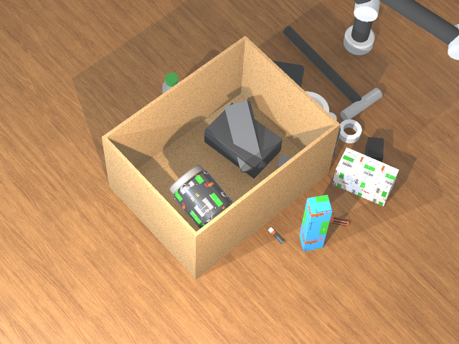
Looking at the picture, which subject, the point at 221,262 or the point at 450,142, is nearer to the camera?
the point at 221,262

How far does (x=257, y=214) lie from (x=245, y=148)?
7.16 inches

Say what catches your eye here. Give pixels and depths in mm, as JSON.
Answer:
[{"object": "hammer", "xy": [334, 77], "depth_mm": 2474}, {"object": "block", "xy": [375, 148], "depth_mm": 2358}]

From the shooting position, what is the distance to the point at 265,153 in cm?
232.9

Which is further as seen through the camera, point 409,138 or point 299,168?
point 409,138

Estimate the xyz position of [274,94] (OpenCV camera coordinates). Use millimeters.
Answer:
(101, -173, 2331)

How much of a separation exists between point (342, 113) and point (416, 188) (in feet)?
0.809

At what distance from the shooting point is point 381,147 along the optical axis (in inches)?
92.87

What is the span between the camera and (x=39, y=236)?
2.277 m

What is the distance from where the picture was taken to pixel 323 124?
222.5 centimetres

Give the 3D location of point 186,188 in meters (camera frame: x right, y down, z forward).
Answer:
(-0.087, 0.032, 2.073)

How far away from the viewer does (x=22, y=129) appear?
240.7 centimetres

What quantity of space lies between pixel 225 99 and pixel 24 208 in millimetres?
528

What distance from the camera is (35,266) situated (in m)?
2.243

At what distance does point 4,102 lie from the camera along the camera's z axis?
2440 millimetres

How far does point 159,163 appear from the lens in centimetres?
237.2

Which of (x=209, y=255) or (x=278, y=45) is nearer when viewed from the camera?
(x=209, y=255)

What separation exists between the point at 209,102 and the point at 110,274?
45.7cm
